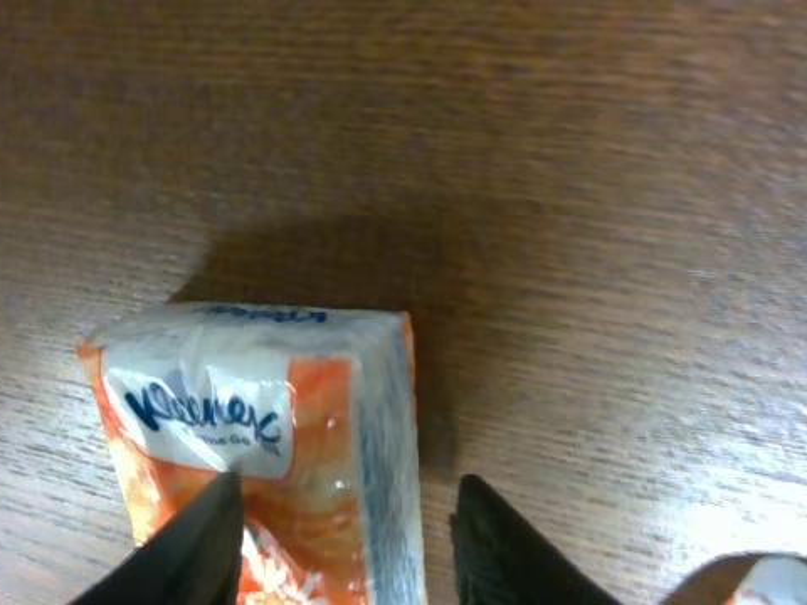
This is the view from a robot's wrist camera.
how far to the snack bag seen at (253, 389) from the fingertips Approximately 3.1 cm
